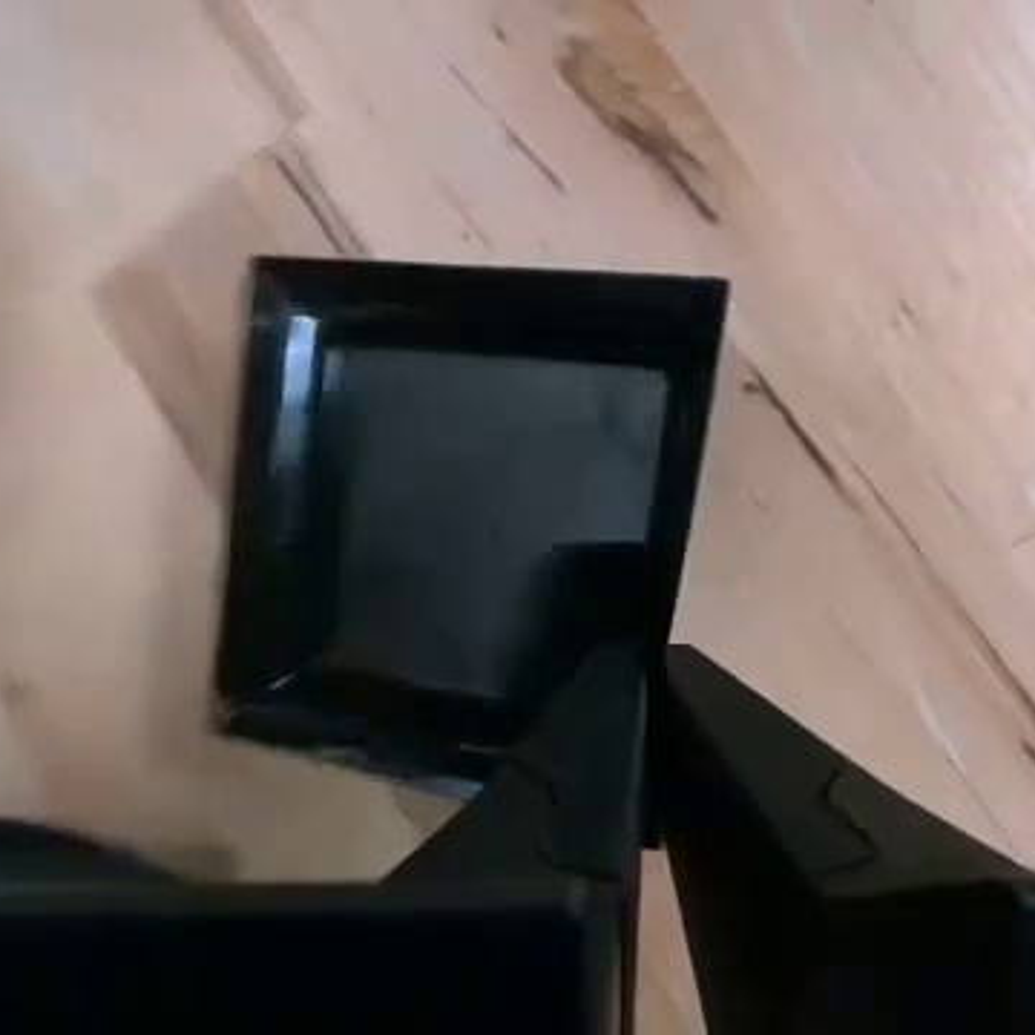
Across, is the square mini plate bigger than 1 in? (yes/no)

Yes.

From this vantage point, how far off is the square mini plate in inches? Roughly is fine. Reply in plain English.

The scene depth at the square mini plate is 5 in.

